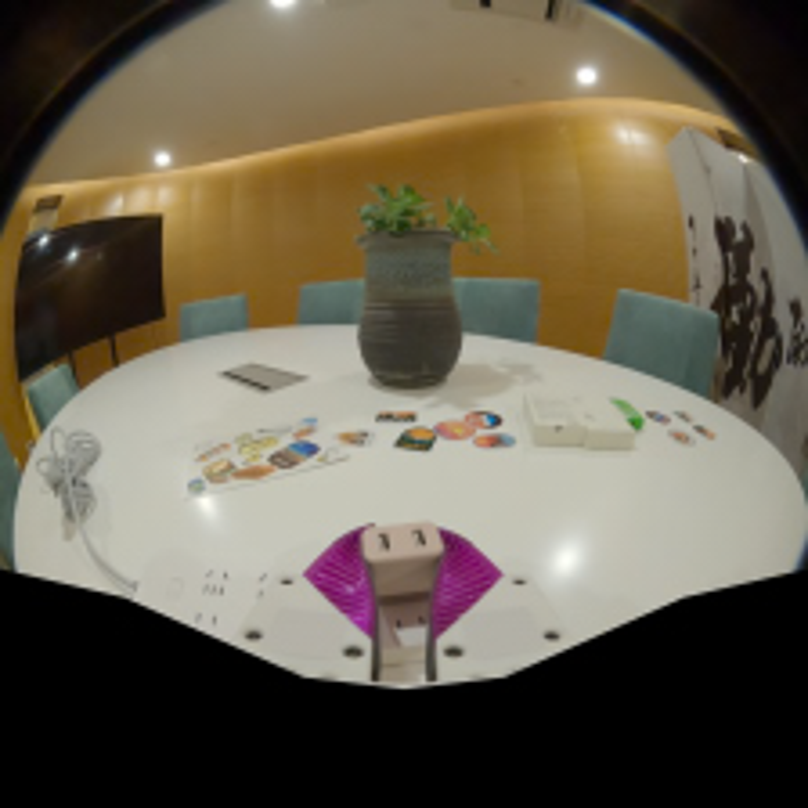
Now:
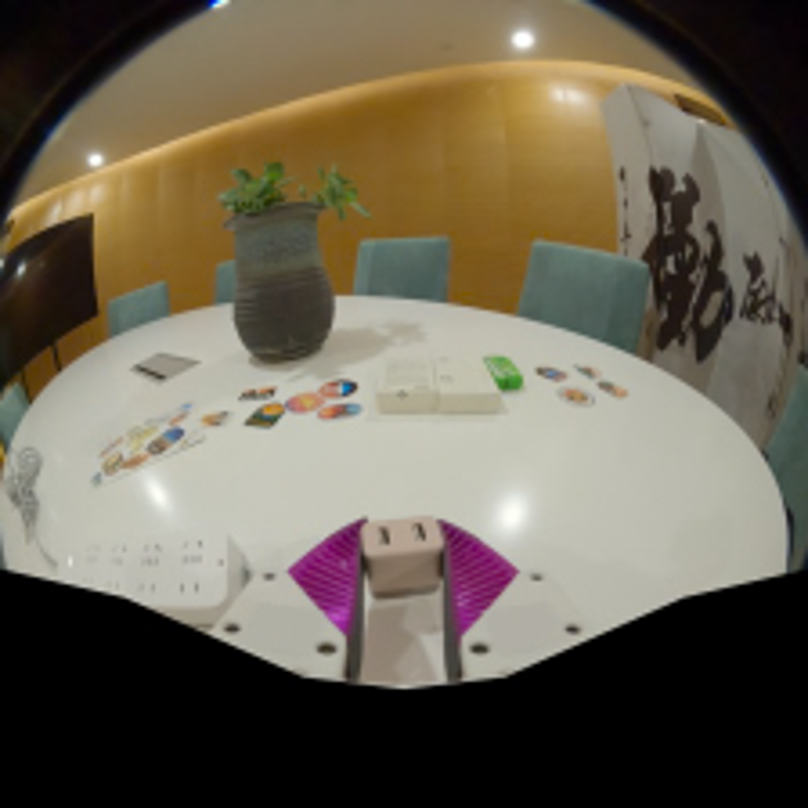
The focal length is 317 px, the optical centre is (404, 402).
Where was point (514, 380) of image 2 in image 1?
[637, 421]
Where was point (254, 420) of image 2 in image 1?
[403, 442]
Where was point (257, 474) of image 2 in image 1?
[429, 497]
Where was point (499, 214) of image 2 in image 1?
[576, 259]
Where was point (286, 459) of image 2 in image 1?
[457, 484]
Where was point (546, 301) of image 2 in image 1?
[630, 349]
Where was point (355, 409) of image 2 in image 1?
[509, 440]
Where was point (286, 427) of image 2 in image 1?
[442, 452]
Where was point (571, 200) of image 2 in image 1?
[642, 246]
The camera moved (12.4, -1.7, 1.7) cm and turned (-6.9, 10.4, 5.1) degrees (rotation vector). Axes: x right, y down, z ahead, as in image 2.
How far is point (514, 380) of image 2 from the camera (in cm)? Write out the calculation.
Same point in image 1: (637, 421)
Lens distortion: too large to triangulate
Depth by eye ~ 41.9 cm
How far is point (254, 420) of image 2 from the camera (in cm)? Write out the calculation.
Same point in image 1: (403, 442)
Lens distortion: too large to triangulate
Depth by eye ~ 37.8 cm
